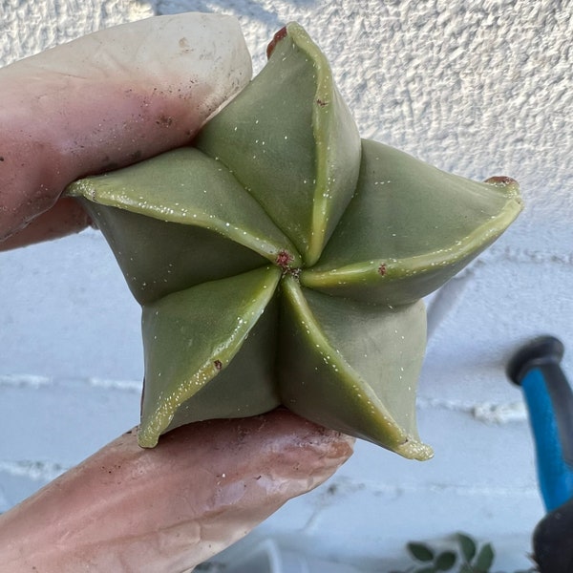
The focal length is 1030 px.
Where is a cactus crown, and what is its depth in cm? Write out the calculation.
Location: (288, 257)
Edge pixels: (132, 291), (518, 207)
Apparent span = √((518 − 132)² + (291 − 207)²) = 395 px
Actual span ≈ 6.7 cm
Distance from the camera = focal length × actual span ÷ apparent span = 1030 × 6.7 ÷ 395 = 17.5 cm
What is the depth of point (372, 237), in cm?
17.3
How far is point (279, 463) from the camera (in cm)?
20.7
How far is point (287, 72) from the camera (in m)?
0.181
